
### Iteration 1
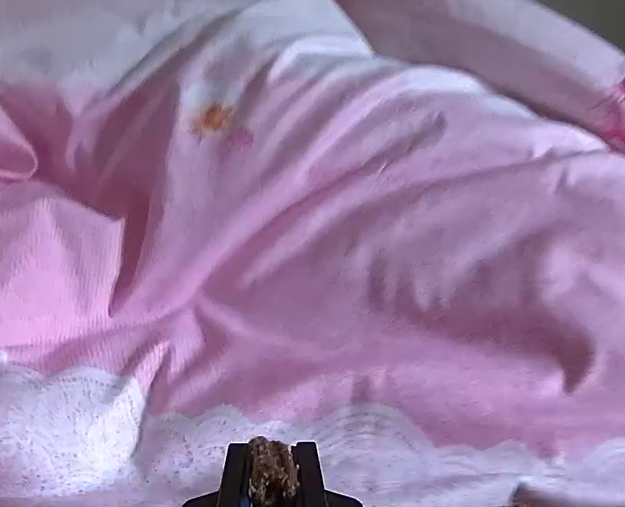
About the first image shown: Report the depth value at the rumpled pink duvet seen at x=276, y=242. 30.7cm

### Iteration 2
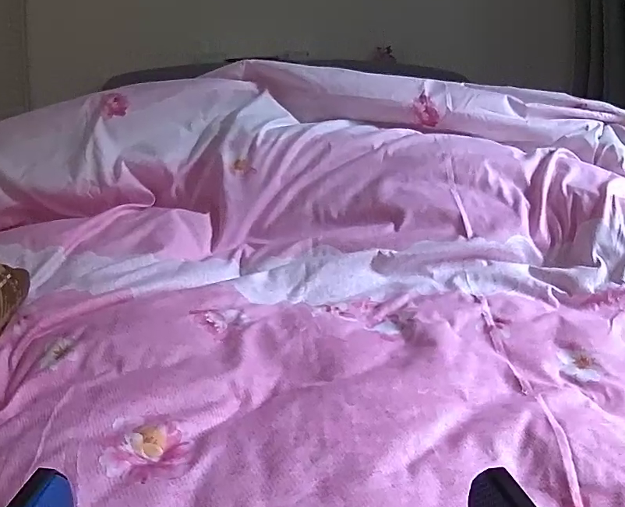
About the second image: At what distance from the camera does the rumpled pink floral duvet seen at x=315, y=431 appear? 36.3cm

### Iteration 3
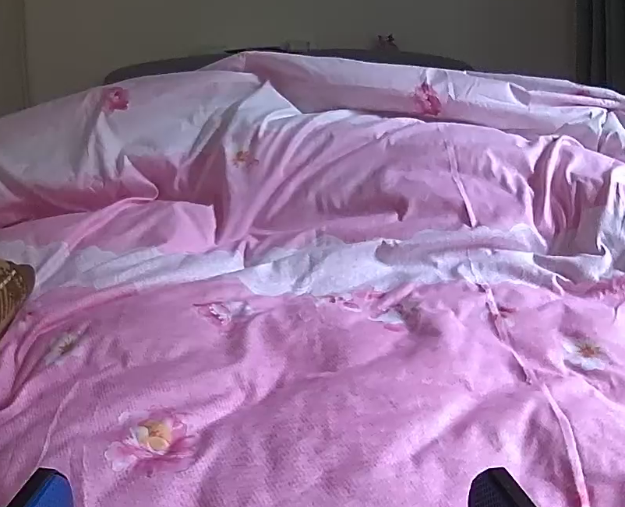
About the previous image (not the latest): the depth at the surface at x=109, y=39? 214.9cm
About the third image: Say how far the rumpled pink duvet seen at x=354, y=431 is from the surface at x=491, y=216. 44.7cm
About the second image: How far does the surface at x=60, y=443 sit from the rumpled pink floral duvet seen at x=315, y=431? 21.1cm
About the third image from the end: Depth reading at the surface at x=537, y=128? 33.0cm
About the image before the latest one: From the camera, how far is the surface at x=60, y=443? 32.6cm
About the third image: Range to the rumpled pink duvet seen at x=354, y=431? 35.7cm
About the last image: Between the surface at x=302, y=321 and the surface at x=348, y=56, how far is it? 191.5cm
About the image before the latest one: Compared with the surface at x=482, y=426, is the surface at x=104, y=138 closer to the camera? no
